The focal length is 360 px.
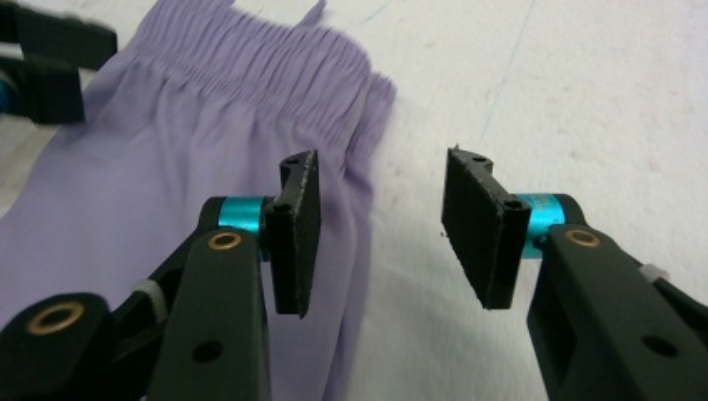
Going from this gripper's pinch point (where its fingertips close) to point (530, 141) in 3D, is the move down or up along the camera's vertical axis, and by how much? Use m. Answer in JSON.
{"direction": "up", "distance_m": 0.029}

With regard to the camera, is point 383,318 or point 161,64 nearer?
point 383,318

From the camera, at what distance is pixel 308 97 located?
0.15 metres

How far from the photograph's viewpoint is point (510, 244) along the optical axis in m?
0.08

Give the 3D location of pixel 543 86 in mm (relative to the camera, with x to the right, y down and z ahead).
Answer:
(79, -47, 150)

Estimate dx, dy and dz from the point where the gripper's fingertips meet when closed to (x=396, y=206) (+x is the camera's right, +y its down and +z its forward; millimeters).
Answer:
(7, -4, 25)

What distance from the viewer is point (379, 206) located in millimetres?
139

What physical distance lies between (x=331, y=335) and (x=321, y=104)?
0.282 ft

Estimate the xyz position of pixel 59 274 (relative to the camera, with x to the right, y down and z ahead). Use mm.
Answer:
(-111, 28, 136)

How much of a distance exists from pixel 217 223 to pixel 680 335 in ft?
0.28

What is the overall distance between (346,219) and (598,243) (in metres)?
0.08

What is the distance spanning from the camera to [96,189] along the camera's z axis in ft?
0.52

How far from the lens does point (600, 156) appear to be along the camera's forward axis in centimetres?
13.1

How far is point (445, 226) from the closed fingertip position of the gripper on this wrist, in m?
0.02

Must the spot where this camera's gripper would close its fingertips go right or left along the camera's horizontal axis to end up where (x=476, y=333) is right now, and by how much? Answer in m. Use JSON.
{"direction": "right", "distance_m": 0.029}

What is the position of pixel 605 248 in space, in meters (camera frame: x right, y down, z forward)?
(0.048, 0.009, 0.069)

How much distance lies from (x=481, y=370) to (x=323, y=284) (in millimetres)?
54

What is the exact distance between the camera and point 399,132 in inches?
6.04

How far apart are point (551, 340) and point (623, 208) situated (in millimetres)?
77

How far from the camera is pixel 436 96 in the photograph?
0.16 meters

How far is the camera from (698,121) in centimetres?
12.9

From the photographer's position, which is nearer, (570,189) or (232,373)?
(232,373)

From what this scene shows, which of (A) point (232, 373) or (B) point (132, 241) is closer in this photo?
(A) point (232, 373)

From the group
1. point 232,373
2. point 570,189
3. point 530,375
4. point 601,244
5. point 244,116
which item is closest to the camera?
point 232,373

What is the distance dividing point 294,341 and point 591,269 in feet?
0.27

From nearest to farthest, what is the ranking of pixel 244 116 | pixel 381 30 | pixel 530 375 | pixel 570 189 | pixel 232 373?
pixel 232 373 < pixel 530 375 < pixel 570 189 < pixel 244 116 < pixel 381 30

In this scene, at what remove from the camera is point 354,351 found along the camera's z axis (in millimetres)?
117
